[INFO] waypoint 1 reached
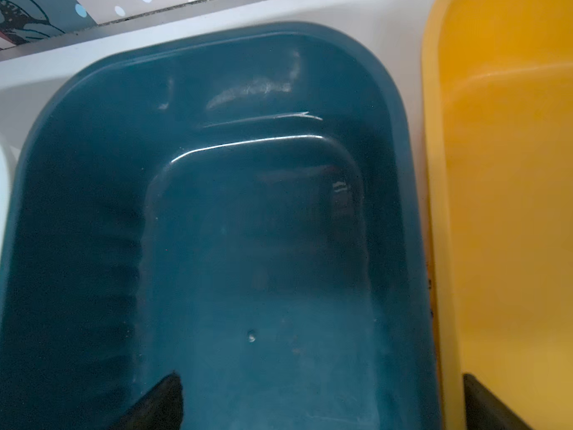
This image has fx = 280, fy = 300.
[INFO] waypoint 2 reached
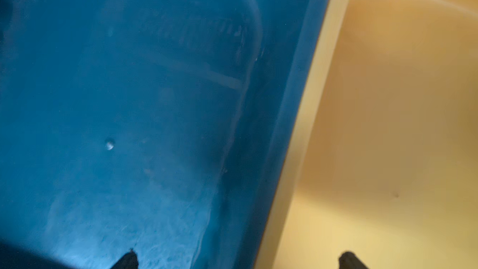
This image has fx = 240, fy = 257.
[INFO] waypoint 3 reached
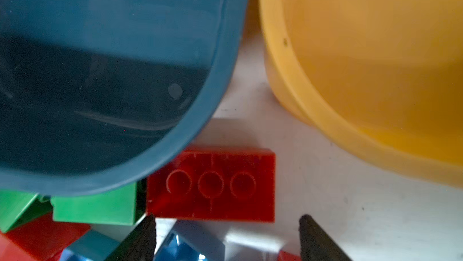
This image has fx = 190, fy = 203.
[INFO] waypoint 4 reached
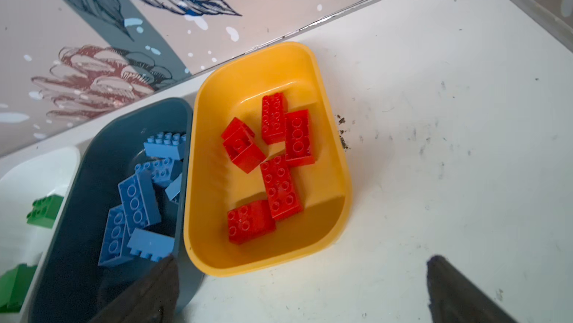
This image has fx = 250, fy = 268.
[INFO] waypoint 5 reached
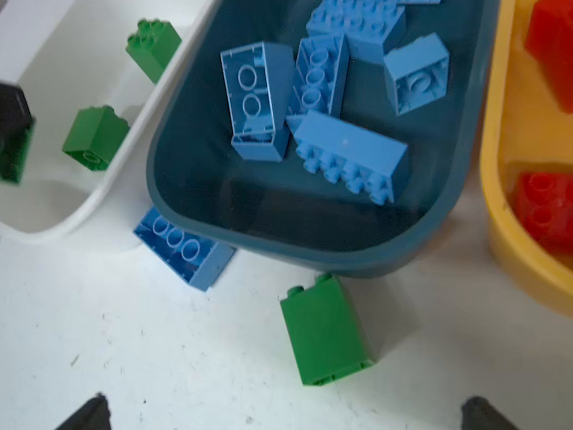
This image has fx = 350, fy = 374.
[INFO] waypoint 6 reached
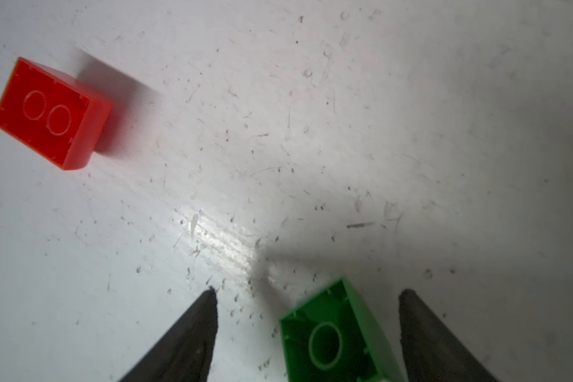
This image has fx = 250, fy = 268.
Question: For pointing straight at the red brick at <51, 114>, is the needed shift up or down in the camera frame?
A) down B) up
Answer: B

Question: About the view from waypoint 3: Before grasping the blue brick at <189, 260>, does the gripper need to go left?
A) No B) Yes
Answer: B

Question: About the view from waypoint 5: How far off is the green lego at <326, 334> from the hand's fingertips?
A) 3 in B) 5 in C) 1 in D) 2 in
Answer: A

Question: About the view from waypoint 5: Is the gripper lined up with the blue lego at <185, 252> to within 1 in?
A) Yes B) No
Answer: B

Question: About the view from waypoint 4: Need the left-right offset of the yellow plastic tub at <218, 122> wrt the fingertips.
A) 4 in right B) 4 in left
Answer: B

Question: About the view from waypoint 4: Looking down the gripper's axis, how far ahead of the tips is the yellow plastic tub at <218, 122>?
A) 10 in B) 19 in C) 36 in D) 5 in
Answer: A

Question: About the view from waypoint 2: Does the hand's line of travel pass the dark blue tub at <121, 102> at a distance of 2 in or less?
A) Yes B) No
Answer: B

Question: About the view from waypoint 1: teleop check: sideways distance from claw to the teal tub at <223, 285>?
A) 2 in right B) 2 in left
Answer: B

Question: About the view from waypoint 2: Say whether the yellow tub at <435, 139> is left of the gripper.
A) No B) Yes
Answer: A

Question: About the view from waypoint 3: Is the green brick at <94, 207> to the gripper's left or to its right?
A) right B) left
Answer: B

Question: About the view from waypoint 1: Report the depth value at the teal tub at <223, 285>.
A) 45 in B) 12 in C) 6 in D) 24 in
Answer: C

